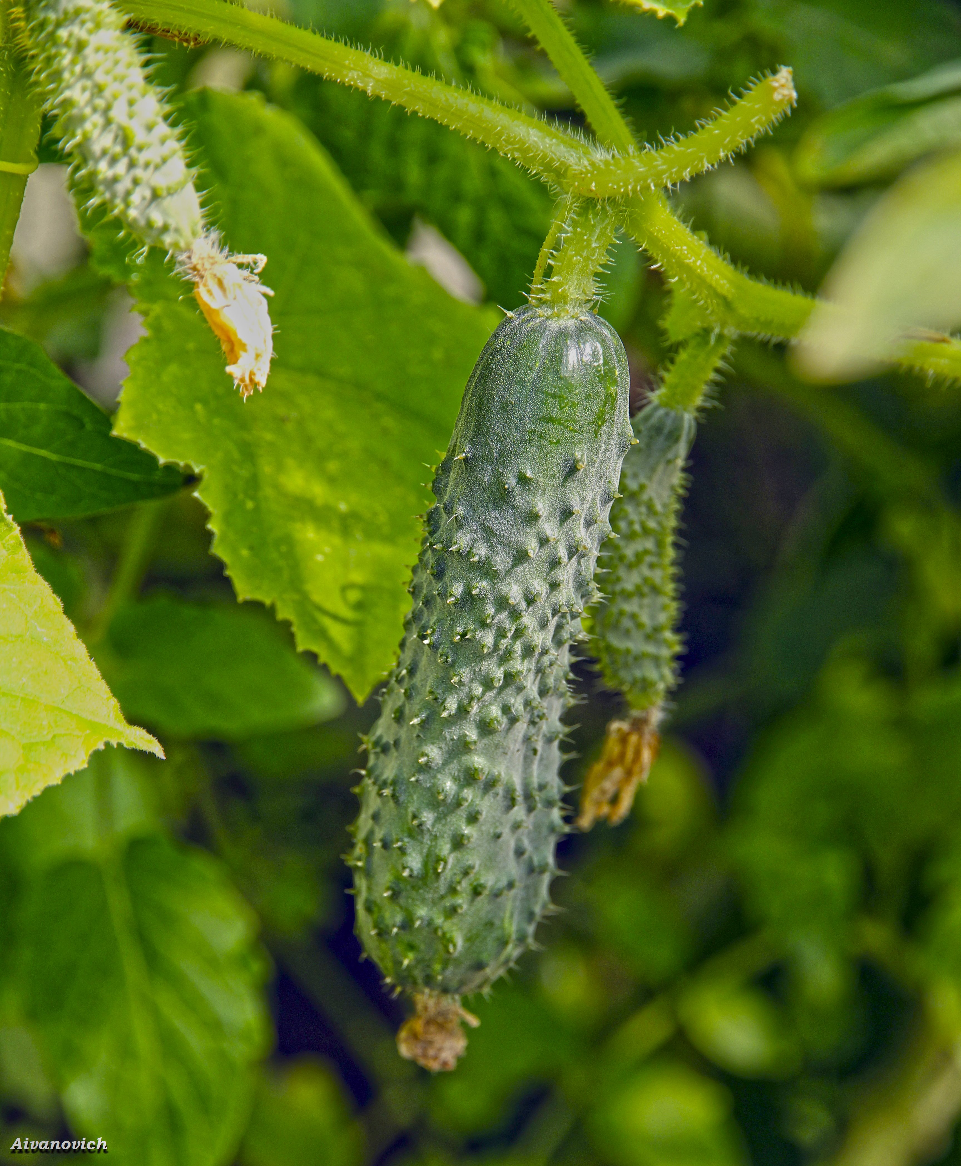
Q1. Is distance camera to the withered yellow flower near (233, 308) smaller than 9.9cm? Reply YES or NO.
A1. NO.

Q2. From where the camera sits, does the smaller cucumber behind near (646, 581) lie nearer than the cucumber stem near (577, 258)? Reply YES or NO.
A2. NO.

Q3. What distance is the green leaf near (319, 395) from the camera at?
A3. 30cm.

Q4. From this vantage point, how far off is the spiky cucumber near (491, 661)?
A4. 24cm.

